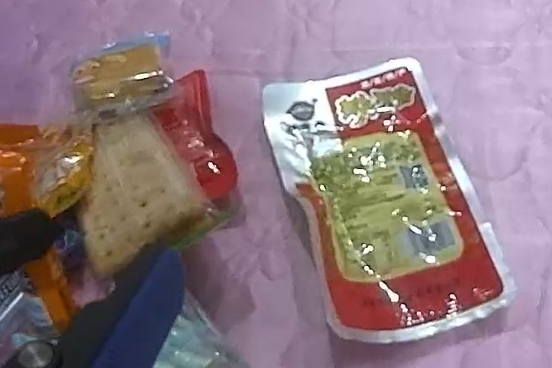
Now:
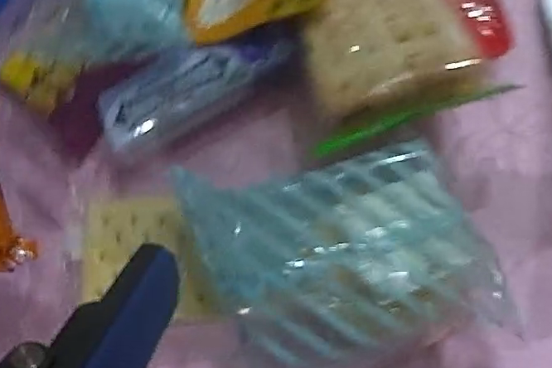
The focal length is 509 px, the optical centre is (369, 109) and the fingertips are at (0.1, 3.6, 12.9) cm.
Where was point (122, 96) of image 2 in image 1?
out of view
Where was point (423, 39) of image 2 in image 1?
[157, 198]
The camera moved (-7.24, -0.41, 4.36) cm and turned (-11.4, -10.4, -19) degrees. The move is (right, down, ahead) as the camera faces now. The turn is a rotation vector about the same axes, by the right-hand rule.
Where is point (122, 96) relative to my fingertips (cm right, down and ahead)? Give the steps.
Same point in image 1: out of view, so can't triangulate
Depth ≈ 17.6 cm
Right of the camera ≈ -9.3 cm
Down from the camera ≈ -0.5 cm
Offset = (right, down, depth) − fingertips = (-9.3, -0.5, 17.6) − (0.1, 3.6, 12.9) = (-9.4, -4.1, 4.7) cm
Between the fingers? no
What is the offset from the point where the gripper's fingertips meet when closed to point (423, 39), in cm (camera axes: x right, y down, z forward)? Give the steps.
Same point in image 1: (157, 198)
Lens distortion: too large to triangulate
Depth ≈ 17.5 cm
Right of the camera = (x − centre x) × depth / focal length = (423 − 369) × 17.5 / 509 = 1.9 cm
Down from the camera = (y − centre y) × depth / focal length = (39 − 109) × 17.5 / 509 = -2.4 cm
Offset = (right, down, depth) − fingertips = (1.9, -2.4, 17.5) − (0.1, 3.6, 12.9) = (1.8, -6.0, 4.6) cm
Between the fingers? no
